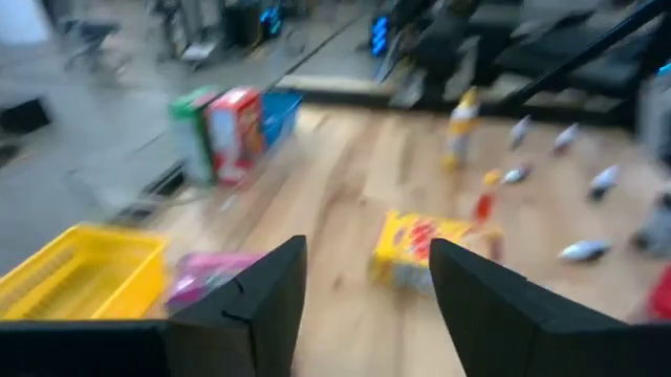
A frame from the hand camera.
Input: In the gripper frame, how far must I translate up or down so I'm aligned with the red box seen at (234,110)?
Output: up by 0.3 centimeters
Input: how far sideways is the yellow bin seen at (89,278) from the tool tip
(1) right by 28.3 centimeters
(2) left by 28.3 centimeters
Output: (2) left by 28.3 centimeters
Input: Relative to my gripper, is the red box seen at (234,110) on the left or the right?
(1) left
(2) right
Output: (1) left
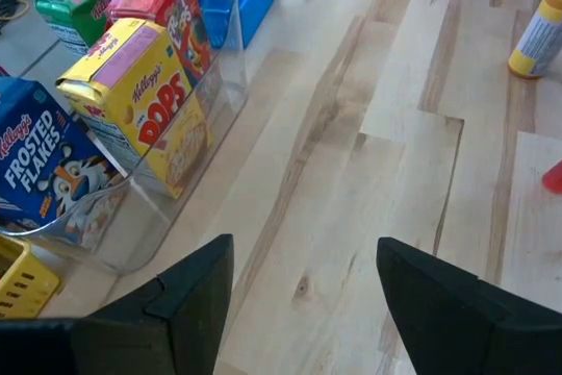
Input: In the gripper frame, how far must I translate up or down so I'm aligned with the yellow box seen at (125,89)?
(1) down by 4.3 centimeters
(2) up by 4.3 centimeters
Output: (2) up by 4.3 centimeters
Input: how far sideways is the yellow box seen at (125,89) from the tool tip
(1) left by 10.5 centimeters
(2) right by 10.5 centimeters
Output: (1) left by 10.5 centimeters
